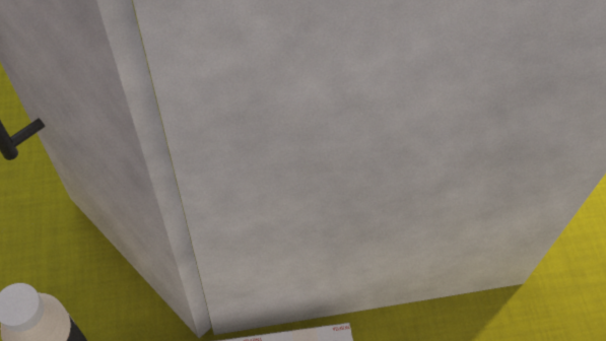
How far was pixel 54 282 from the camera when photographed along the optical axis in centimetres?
64.6

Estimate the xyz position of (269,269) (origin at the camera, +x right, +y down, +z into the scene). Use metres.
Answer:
(-0.024, 0.070, 0.528)

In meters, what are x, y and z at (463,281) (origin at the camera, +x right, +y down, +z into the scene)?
(0.132, 0.092, 0.624)

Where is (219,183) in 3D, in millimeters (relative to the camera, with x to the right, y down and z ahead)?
(-46, 7, 412)

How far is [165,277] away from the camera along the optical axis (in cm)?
55.5

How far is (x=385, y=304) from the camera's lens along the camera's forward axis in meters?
0.64

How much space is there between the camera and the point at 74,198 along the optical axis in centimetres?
66.3

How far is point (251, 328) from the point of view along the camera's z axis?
2.064 feet

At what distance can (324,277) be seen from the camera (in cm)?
56.0

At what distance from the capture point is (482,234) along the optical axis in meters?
0.55

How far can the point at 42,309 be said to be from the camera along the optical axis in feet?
1.67

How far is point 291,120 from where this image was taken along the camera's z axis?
1.220 ft
